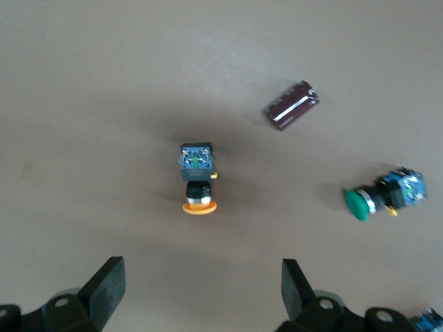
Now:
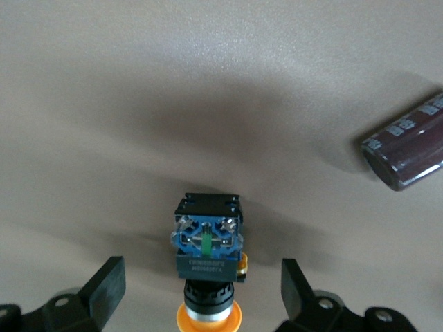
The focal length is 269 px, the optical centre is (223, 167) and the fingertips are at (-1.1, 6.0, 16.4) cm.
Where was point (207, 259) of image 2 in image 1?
[196, 169]
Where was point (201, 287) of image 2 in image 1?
[194, 185]
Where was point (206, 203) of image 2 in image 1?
[194, 144]
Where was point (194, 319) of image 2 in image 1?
[192, 203]
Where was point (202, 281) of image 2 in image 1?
[194, 182]
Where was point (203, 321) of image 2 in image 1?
[196, 203]
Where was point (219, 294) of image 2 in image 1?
[203, 188]
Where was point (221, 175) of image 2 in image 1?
[201, 134]
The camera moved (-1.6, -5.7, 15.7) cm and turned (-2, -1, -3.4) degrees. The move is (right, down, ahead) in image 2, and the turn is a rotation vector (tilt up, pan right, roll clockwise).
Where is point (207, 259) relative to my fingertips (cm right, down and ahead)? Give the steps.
Match in image 1: (196, 169)
Lens distortion: small
Corrected for the turn = (196, 169) rotated by (2, 1, 3.4) degrees = (201, 158)
Disparity in y = 158 − 259 = -101 px
Pixels from centre = 158 − 167 = -9 px
Depth = (focal length × move down − pixels from centre × move ahead) ÷ disparity = (269 × (-5.7) − (-9) × 15.7) ÷ (-101) = (-1533.3 − (-141.3)) ÷ (-101) = -1392 ÷ (-101) = 13.8 cm
Right of the camera = (x − centre x) × depth ÷ focal length = (207 − 223) × 13.8 ÷ 269 = -0.8 cm
Down from the camera = (y − centre y) × depth ÷ focal length = (259 − 167) × 13.8 ÷ 269 = 4.7 cm
Offset = (right, down, depth) − fingertips = (-0.8, 4.7, 13.8) − (-1.1, 6.0, 16.4) = (0.3, -1.3, -2.6) cm
Between the fingers? maybe
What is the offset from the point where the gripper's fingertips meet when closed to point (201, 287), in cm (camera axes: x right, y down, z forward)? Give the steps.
Match in image 1: (194, 185)
Lens distortion: small
Corrected for the turn = (194, 185) rotated by (2, 1, 3.4) degrees = (198, 174)
Disparity in y = 174 − 287 = -113 px
Pixels from centre = 174 − 167 = 7 px
Depth = (focal length × move down − pixels from centre × move ahead) ÷ disparity = (269 × (-5.7) − 7 × 15.7) ÷ (-113) = (-1533.3 − 109.9) ÷ (-113) = -1643.2 ÷ (-113) = 14.5 cm
Right of the camera = (x − centre x) × depth ÷ focal length = (201 − 223) × 14.5 ÷ 269 = -1.2 cm
Down from the camera = (y − centre y) × depth ÷ focal length = (287 − 167) × 14.5 ÷ 269 = 6.5 cm
Offset = (right, down, depth) − fingertips = (-1.2, 6.5, 14.5) − (-1.1, 6.0, 16.4) = (-0.1, 0.5, -1.9) cm
Between the fingers? yes
